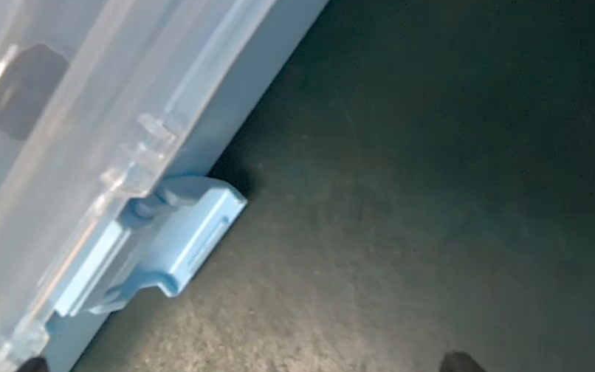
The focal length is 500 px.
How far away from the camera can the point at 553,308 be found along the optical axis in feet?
0.610

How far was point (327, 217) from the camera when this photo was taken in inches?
7.84

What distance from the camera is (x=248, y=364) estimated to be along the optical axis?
0.685ft

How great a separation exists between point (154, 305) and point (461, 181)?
0.434 feet

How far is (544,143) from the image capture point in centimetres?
18.3

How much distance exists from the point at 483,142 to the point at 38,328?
155 mm

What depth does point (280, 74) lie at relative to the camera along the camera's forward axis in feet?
0.653

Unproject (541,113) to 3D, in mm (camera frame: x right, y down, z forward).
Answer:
(82, -25, 182)

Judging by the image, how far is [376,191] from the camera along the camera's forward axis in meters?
0.195

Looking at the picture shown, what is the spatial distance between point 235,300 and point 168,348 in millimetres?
37

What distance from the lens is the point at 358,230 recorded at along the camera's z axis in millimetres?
197

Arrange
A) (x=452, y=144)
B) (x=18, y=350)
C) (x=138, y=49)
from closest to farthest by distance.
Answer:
(x=138, y=49) → (x=18, y=350) → (x=452, y=144)

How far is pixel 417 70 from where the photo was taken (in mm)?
189

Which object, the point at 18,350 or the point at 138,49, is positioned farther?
the point at 18,350

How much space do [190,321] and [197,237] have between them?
3.9 cm

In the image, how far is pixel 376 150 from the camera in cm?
19.4

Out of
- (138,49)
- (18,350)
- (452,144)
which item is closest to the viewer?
(138,49)

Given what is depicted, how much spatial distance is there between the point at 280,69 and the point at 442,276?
93mm

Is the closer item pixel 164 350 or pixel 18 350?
pixel 18 350

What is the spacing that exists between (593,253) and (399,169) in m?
0.064

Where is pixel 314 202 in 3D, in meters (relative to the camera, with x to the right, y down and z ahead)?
(0.005, 0.005, 0.200)

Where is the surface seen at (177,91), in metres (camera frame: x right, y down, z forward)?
(-0.031, -0.023, 0.121)

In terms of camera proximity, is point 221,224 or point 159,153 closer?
point 159,153
